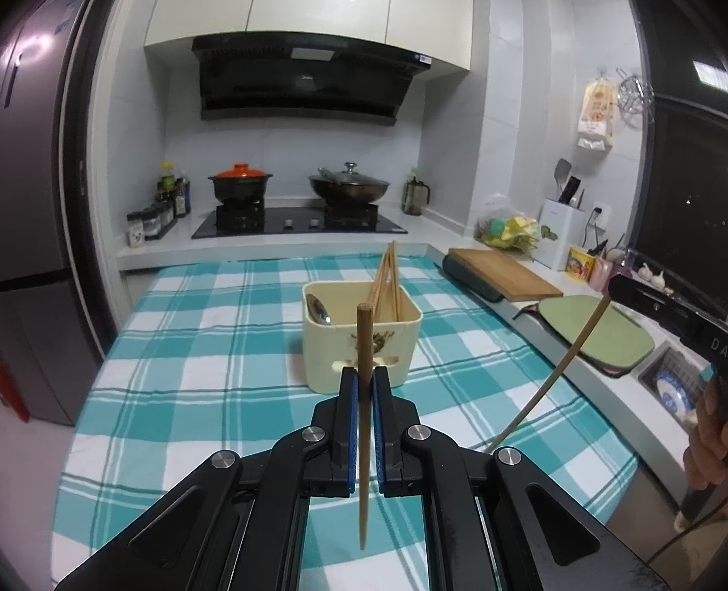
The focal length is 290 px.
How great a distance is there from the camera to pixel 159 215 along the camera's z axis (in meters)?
0.807

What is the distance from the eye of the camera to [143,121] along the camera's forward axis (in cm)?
69.6

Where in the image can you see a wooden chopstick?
(363,414)

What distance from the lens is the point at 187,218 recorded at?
105.2cm

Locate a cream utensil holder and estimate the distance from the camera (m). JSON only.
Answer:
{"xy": [328, 349], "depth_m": 0.372}

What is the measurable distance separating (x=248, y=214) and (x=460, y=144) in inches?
35.06

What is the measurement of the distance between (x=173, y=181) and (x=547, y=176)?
1.509 meters

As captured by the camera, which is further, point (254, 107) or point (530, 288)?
point (254, 107)

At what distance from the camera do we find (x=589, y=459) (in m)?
0.294

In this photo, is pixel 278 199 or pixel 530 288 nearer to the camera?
pixel 530 288

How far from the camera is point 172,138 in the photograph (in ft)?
3.191

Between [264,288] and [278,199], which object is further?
[278,199]

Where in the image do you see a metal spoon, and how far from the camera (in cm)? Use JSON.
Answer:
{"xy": [318, 310], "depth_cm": 45.4}

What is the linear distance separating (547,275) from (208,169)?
1444 mm

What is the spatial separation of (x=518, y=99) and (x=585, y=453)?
1235 mm

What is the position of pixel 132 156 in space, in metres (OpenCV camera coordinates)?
(-0.786, -0.479, 0.673)

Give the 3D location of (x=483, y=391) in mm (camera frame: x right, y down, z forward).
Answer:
(201, 160, 441)

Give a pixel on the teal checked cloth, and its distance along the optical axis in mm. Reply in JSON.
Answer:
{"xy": [213, 367], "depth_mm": 424}

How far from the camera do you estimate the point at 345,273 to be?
0.813 meters

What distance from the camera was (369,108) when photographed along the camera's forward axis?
1.125 m

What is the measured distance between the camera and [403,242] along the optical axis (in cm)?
94.8
